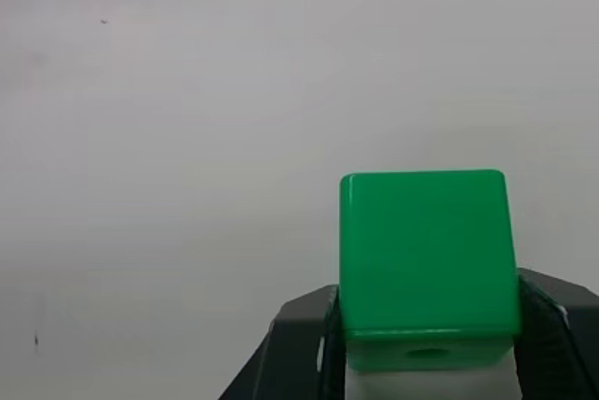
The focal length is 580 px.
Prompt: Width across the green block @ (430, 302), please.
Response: Approx. 0.026 m.

